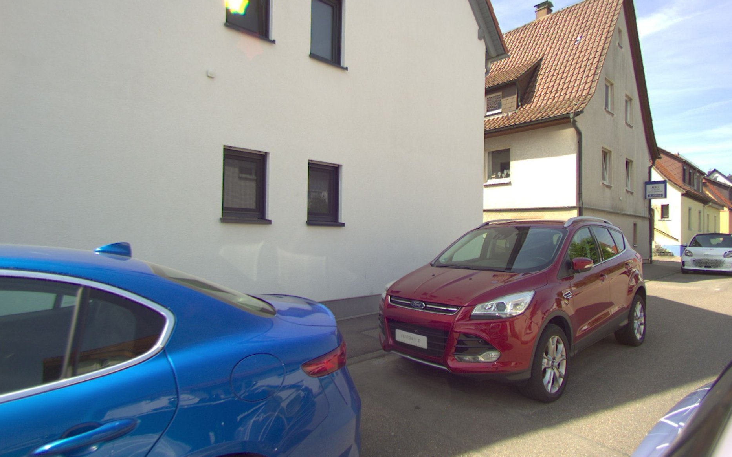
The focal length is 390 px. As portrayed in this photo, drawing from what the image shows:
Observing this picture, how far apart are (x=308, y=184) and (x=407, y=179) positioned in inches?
87.1

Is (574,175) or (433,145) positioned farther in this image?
(574,175)

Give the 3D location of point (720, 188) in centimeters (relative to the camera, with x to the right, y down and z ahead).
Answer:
(3624, -397, 4066)

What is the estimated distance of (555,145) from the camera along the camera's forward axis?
13448 mm

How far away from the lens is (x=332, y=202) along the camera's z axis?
21.7ft

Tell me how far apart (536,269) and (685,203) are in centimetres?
2648

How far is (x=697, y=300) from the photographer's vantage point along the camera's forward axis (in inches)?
343

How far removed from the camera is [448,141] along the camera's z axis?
845 cm

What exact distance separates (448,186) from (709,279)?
1050 centimetres

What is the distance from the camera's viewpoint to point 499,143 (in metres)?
15.0

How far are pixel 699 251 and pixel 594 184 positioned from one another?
529 centimetres

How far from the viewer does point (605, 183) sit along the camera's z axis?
14614 millimetres

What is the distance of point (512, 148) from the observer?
1461 cm

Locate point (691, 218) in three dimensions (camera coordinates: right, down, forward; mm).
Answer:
(20430, -613, 24891)

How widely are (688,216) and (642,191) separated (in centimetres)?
1007

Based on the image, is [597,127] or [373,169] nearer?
[373,169]

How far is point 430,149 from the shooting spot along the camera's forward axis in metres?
8.02

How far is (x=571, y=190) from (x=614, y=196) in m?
3.52

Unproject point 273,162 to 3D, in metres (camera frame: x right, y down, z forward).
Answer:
(-1.36, -0.93, 5.69)

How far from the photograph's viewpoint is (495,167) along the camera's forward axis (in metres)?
18.7

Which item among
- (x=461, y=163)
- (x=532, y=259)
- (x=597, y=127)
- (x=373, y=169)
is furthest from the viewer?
(x=597, y=127)

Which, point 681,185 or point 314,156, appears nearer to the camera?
point 314,156

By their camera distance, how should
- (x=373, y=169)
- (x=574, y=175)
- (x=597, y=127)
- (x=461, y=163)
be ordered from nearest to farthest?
1. (x=373, y=169)
2. (x=461, y=163)
3. (x=574, y=175)
4. (x=597, y=127)
